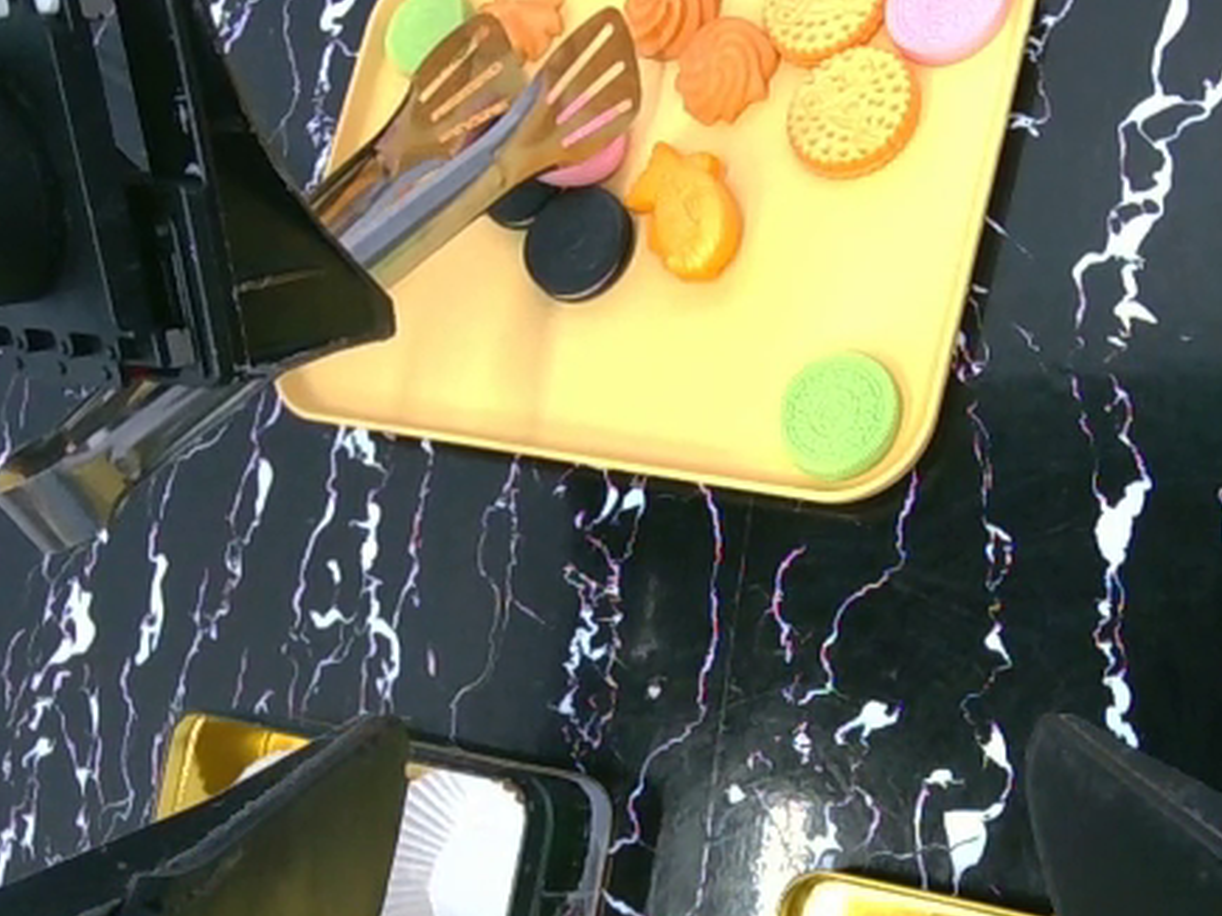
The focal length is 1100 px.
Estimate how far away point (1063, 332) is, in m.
0.36
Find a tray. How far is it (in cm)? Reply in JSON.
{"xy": [653, 377], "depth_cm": 42.2}
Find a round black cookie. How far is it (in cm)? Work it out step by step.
Position in the image: (580, 243)
Edge pixels: (538, 285), (620, 204)
Apparent span = sqrt((620 - 538)^2 + (285 - 204)^2) = 115 px
True span ≈ 4.5 cm
Distance from the camera = focal length * true span / apparent span = 1100 * 4.5 / 115 = 43.0 cm
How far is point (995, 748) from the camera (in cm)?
34.9
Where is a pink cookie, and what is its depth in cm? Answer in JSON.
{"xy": [948, 4], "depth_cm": 38.9}
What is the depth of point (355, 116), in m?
0.51
